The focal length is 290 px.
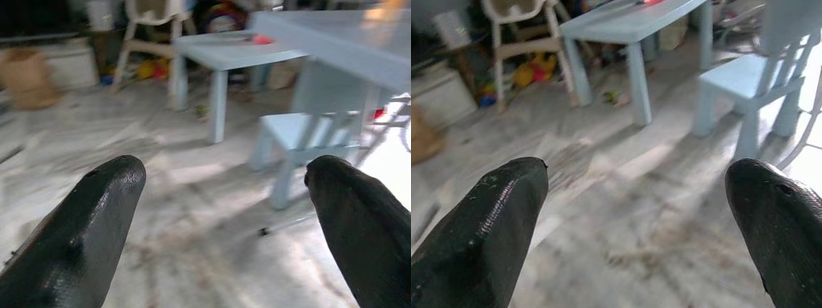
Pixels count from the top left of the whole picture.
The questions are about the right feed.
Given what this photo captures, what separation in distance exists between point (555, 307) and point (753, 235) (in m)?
0.920

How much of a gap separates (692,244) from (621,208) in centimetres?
28.9

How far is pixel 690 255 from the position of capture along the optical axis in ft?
2.958

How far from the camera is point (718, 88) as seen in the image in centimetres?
107.0

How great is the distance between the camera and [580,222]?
42.16 inches

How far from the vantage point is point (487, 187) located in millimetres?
72

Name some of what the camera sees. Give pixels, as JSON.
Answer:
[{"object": "high chair", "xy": [520, 15]}]

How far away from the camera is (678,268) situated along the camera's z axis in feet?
2.888

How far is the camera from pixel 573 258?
0.968 metres

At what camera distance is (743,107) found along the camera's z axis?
3.348 ft

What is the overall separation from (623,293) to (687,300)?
0.602ft

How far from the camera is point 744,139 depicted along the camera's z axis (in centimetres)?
106.6

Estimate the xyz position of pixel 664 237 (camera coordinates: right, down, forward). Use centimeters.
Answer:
(15.9, 27.7, 96.3)

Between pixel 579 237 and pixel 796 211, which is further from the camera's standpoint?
pixel 579 237

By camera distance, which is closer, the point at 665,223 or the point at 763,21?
the point at 763,21

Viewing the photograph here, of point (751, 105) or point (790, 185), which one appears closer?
point (790, 185)

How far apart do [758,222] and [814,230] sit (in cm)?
2.0

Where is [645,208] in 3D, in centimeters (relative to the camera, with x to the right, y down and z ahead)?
(10.7, 19.8, 106.3)
